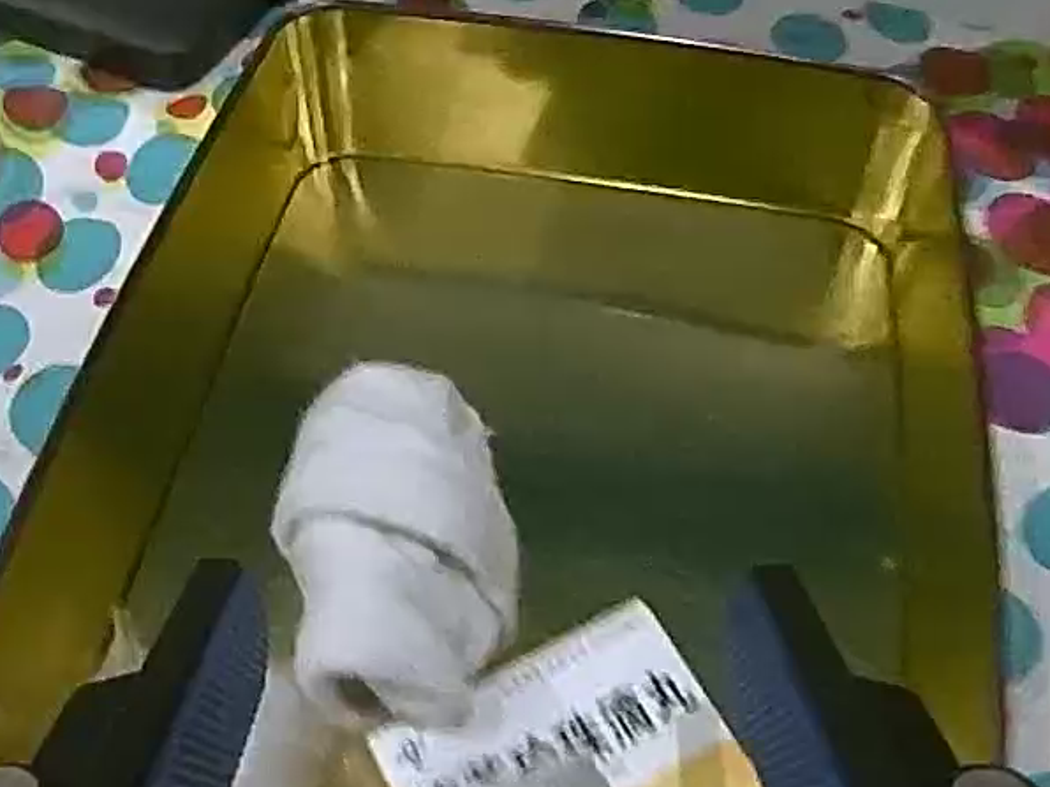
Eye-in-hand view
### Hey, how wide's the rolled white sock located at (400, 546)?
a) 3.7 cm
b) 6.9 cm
a

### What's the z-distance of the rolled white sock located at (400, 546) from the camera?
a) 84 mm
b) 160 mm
b

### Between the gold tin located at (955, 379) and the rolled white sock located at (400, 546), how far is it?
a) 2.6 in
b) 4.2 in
b

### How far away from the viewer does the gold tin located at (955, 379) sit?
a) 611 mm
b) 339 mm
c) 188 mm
c

